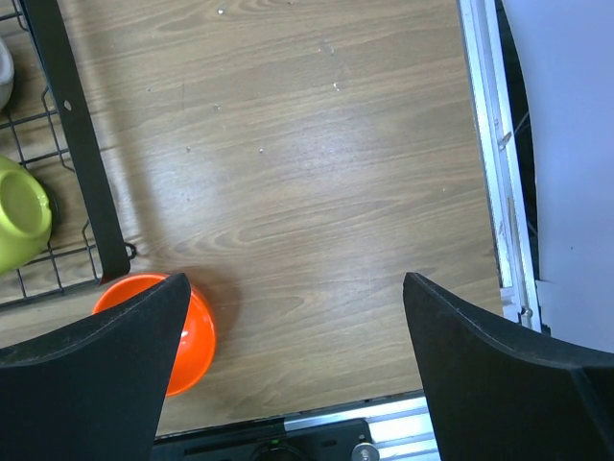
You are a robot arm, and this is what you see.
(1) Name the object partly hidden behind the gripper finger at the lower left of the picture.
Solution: It is an orange, round, bowl-like dish.
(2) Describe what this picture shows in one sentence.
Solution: A robot gripper's two dark fingers hover over a wood-grain tabletop with metal edging, with an orange round dish near the left finger and a black wire rack holding a green item at the left.
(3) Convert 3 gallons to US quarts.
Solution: 3 gallons is equal to 12 US quarts.
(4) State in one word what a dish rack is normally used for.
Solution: Drying
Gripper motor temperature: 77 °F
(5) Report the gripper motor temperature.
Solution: The gripper motor temperature is 77 °F.
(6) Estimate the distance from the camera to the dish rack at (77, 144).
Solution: 0.311m
